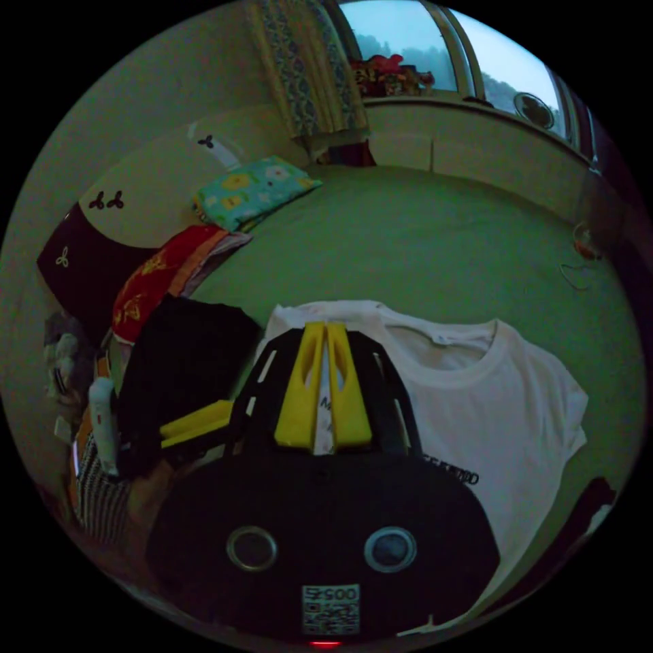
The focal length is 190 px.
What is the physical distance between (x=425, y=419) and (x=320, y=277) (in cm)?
35.9

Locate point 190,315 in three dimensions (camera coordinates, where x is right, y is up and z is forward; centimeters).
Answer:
(-28.9, 3.5, 34.2)

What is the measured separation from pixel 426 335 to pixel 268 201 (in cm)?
89.2

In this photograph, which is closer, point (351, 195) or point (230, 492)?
point (230, 492)

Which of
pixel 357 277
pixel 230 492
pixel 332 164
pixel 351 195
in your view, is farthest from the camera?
pixel 332 164

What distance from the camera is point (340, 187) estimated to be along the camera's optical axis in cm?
82.0

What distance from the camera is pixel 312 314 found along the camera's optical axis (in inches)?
13.22

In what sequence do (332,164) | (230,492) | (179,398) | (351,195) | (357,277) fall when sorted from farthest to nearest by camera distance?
(332,164)
(351,195)
(357,277)
(179,398)
(230,492)

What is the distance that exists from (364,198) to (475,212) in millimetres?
447

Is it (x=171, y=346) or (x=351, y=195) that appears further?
(x=351, y=195)

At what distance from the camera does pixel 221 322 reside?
327 millimetres

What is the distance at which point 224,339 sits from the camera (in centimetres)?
32.0

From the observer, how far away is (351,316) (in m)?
0.318

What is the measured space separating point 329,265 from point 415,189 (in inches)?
26.01

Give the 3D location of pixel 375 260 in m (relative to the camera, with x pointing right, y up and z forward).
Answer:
(0.114, 0.172, 0.429)

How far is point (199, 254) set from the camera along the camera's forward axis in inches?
22.73

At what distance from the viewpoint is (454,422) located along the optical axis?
0.212 metres

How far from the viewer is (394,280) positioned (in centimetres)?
37.8

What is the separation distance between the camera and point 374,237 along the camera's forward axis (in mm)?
487

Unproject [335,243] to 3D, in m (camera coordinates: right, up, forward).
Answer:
(0.020, 0.249, 0.507)

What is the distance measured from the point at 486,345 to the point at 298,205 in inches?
35.22

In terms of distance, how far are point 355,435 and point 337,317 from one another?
268mm

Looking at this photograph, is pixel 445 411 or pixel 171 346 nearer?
pixel 445 411
